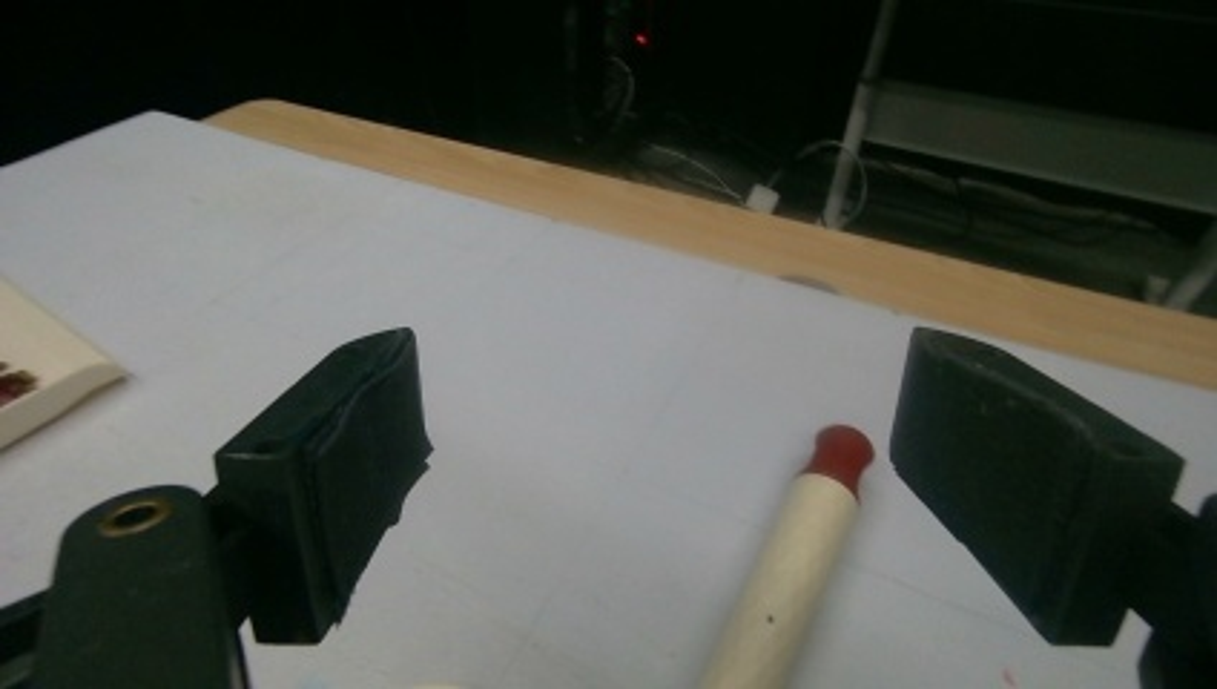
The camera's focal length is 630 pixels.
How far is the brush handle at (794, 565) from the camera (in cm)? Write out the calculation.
Real size ≈ 2.0 cm
Edges: (760, 551), (824, 578)
Size in pixels = √((824 - 760)² + (578 - 551)²) = 69 px
Depth = focal length · real size / size in pixels = 630 · 2.0 / 69 = 18.3 cm
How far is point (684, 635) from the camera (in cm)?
19.6
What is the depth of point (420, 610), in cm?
20.3
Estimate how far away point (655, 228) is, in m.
0.41
